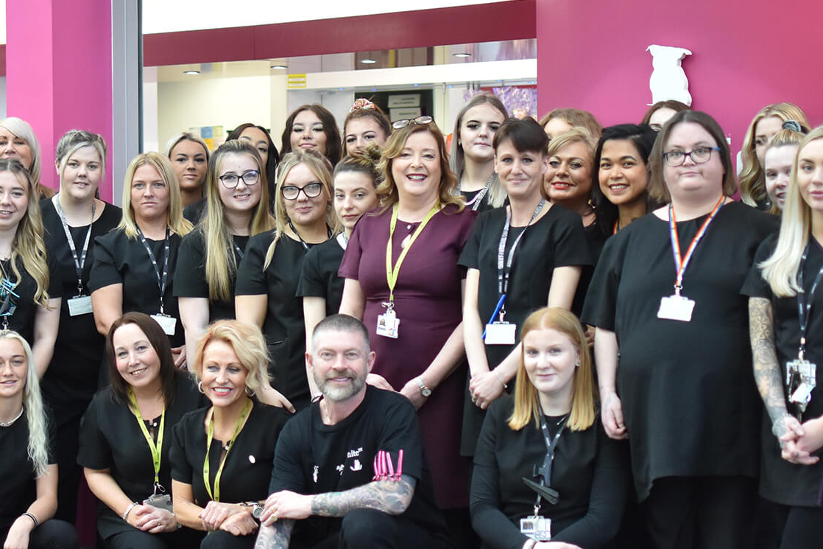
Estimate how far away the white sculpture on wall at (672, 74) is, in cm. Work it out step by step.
Edge pixels: (669, 46), (669, 100)
Actual span ~ 18.9 cm
Apparent span = 100 - 46 = 54 px
Focal length ~ 1170 px
Distance from the camera = focal length * actual span / apparent span = 1170 * 18.9 / 54 = 409.5 cm
